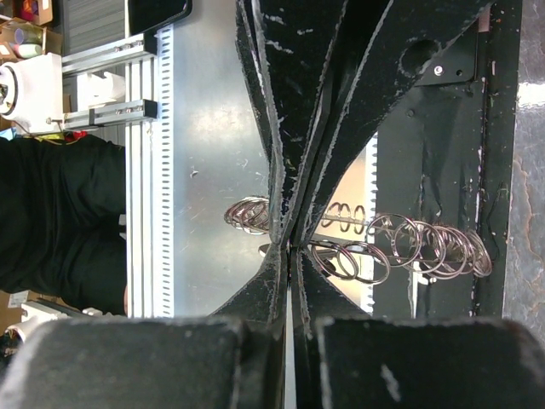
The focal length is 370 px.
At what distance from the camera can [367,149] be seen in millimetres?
444

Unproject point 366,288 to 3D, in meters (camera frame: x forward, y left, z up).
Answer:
(0.452, -0.118, -0.105)

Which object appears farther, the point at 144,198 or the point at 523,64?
the point at 144,198

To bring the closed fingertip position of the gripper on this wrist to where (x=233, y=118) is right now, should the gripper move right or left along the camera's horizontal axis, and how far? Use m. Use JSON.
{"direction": "left", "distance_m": 0.064}

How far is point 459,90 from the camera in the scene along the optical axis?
15.13 inches

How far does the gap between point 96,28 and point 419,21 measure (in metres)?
2.421

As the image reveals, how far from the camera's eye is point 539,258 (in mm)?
352

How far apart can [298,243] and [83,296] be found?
0.868 m

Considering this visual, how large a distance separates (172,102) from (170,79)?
3.8 centimetres

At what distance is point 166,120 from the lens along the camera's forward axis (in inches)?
24.97

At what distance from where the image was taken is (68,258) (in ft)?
2.865

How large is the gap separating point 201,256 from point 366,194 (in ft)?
0.973

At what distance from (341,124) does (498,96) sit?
0.368 metres

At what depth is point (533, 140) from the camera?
351 mm

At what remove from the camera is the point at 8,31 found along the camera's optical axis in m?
2.294

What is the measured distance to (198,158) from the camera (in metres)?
0.598

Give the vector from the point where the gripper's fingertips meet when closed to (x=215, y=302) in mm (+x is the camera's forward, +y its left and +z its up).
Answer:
(445, 97, -140)

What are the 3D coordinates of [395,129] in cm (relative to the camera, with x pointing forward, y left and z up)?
(42.3, -14.5, 8.9)

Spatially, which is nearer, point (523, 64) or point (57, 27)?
point (523, 64)

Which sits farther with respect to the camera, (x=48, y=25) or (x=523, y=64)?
(x=48, y=25)

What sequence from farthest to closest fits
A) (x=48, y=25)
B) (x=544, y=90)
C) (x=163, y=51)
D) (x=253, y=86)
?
(x=48, y=25) > (x=163, y=51) > (x=544, y=90) > (x=253, y=86)

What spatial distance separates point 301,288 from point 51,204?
3.016 ft

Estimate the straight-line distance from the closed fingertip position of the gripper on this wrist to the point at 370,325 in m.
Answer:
0.116

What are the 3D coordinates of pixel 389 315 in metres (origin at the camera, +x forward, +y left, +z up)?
(0.437, -0.143, -0.135)

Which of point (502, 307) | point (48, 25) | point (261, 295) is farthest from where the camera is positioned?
point (48, 25)

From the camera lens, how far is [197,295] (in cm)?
61.5

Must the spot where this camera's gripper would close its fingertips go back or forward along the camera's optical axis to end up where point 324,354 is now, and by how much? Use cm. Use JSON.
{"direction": "back", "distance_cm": 11.4}
